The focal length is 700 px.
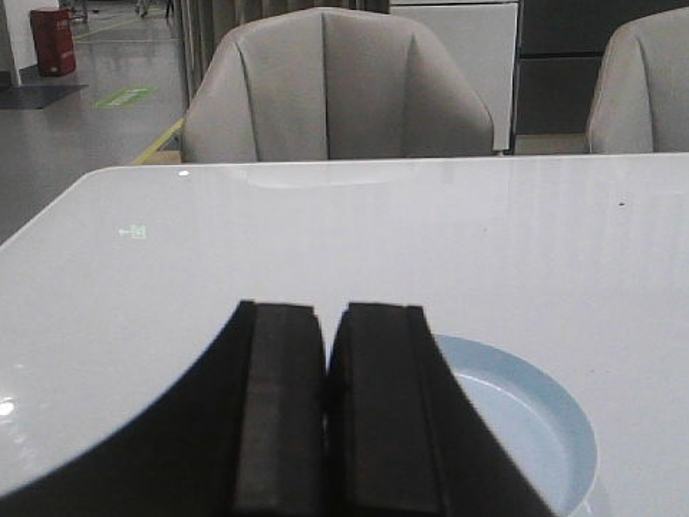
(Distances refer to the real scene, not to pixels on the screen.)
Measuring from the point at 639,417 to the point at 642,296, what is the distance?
158mm

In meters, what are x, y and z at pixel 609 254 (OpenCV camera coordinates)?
(0.233, -0.004, 0.629)

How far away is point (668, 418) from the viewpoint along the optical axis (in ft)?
1.393

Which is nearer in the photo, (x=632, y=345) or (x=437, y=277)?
(x=632, y=345)

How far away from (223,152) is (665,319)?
28.89 inches

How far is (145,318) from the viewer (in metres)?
0.550

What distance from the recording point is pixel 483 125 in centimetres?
107.8

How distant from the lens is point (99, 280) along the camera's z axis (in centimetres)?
61.2

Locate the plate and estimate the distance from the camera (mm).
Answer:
(546, 421), 426 mm

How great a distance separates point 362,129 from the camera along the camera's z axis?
117.1 cm

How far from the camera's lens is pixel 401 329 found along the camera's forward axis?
0.108m

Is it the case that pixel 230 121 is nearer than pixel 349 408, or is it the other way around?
pixel 349 408

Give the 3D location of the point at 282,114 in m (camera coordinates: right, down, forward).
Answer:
(-0.104, -0.240, 1.155)

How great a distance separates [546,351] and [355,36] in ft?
2.643

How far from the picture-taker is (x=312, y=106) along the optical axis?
117.5cm

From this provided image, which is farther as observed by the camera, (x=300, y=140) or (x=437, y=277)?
(x=300, y=140)

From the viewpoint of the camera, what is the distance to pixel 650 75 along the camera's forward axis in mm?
1042

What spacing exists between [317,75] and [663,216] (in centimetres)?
64.8
